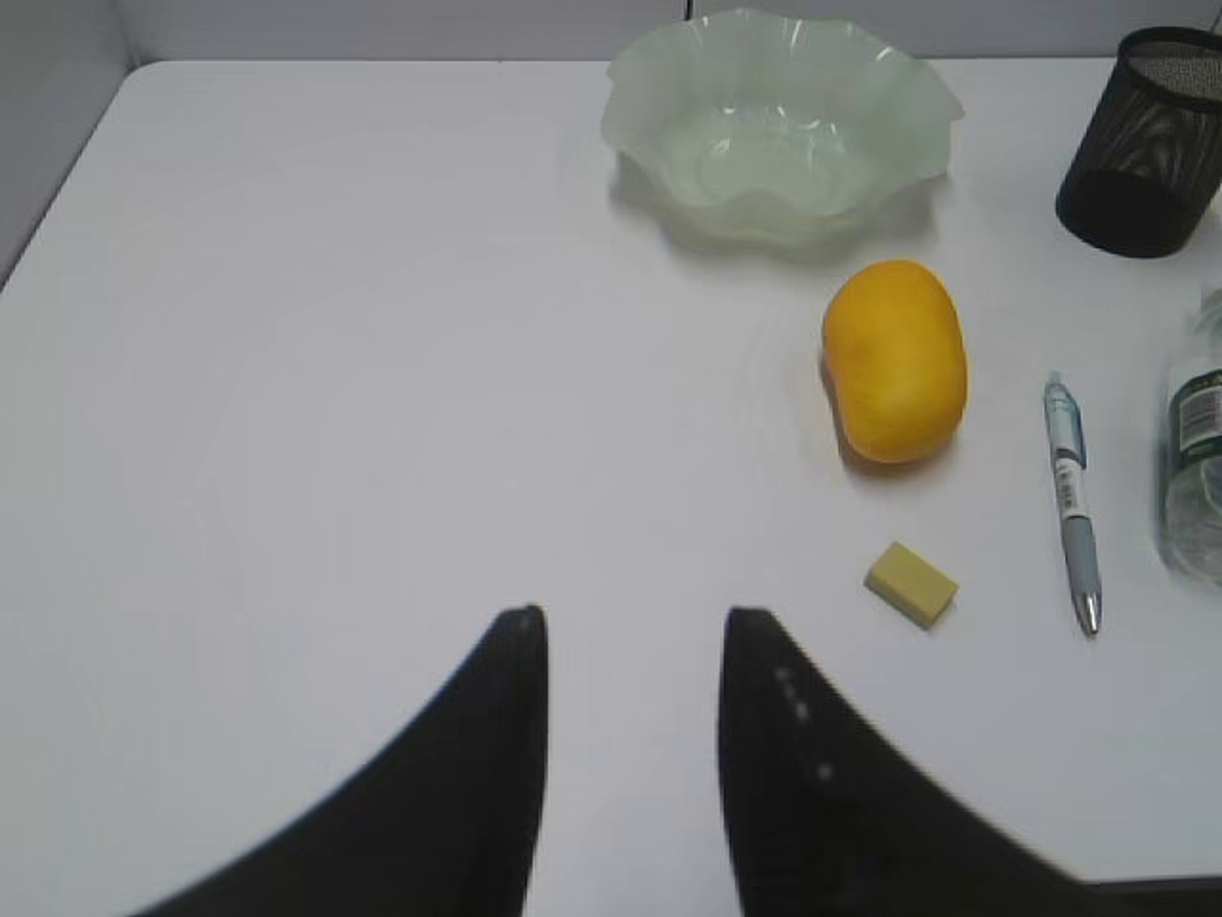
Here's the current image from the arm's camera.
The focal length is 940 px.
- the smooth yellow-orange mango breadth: 6.1 centimeters.
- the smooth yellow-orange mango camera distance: 43.0 centimeters.
